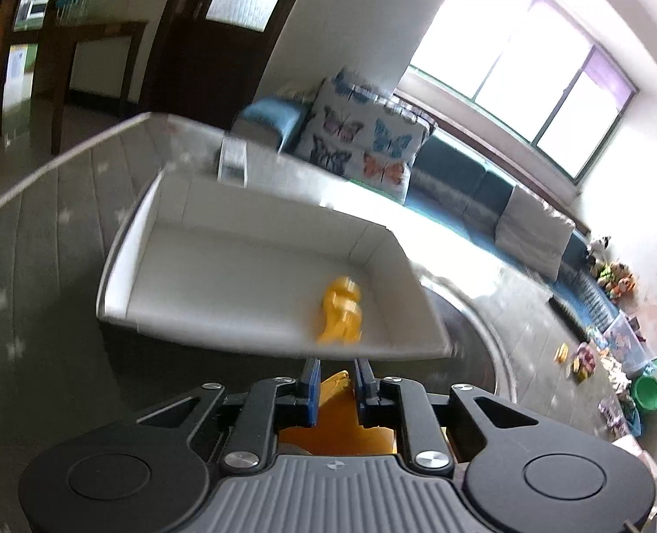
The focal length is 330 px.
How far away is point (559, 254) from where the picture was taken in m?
1.843

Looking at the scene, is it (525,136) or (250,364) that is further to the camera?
(525,136)

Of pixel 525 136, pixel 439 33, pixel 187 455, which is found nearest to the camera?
pixel 187 455

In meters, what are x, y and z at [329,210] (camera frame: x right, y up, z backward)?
(0.001, 0.062, -0.361)

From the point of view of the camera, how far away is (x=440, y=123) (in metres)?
2.041

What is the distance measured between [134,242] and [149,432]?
0.219 metres

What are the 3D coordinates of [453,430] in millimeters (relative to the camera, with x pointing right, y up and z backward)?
(36, -47, -80)

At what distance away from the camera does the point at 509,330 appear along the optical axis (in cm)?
48.4

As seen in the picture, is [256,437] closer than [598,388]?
Yes

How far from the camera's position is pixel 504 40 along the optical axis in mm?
1920

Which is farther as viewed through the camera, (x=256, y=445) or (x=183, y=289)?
(x=183, y=289)

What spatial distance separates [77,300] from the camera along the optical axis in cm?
22.0

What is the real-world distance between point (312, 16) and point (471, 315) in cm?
188.4

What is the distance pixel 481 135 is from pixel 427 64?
2.388 ft

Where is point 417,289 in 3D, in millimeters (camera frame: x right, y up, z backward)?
(91, -23, -325)

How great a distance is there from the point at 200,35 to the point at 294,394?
2497 millimetres

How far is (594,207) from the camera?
7.145 feet

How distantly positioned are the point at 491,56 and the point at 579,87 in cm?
92.8

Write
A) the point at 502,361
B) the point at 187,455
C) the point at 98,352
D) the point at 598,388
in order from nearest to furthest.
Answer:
the point at 187,455 < the point at 98,352 < the point at 502,361 < the point at 598,388

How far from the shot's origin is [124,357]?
0.595 feet

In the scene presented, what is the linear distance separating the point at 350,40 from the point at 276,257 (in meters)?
1.797

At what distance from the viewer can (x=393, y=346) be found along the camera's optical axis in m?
0.336

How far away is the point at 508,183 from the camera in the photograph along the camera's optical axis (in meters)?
1.832
